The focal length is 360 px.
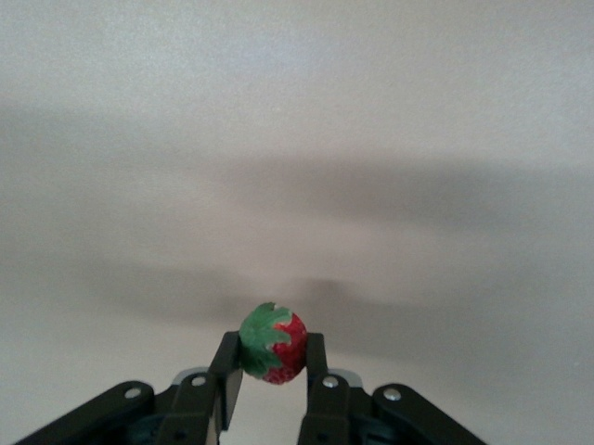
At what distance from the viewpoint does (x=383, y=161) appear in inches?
7.20

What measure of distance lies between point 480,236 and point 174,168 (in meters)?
0.17

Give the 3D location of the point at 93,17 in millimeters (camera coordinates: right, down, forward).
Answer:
(-98, -98, 169)

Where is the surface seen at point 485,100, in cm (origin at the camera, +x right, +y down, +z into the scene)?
(9.0, -5.9, 17.1)

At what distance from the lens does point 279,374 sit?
14.7cm

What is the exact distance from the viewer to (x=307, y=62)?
6.70 inches

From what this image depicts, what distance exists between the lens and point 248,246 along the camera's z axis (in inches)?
7.89

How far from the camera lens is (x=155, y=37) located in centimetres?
17.0

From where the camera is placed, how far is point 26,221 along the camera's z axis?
0.20m

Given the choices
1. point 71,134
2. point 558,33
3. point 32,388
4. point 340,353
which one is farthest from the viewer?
point 32,388

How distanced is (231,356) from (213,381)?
0.067 feet

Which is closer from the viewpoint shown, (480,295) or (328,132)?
(328,132)

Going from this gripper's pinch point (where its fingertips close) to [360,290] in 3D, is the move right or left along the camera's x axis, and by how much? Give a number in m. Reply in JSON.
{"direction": "right", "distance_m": 0.046}

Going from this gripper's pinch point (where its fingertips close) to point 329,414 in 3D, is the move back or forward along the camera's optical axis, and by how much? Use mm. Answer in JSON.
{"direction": "back", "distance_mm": 68}

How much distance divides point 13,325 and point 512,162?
30.6cm

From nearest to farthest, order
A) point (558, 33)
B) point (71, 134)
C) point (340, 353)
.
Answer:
point (558, 33) < point (71, 134) < point (340, 353)

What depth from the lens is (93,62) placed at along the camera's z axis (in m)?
0.17

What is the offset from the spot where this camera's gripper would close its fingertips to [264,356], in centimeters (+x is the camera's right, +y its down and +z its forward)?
(-0.3, -0.6, -1.8)

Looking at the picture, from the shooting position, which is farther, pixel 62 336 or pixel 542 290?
pixel 62 336

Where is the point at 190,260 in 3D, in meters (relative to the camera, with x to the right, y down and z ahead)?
(-0.062, 0.021, 0.204)

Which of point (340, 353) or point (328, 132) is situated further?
point (340, 353)

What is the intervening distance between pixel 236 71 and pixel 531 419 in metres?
0.27

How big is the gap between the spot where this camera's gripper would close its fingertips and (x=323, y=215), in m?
0.07

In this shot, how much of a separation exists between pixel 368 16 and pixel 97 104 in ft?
0.46

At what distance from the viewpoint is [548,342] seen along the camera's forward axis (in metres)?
0.21

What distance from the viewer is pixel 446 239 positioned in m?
0.19

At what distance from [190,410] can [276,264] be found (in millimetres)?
110
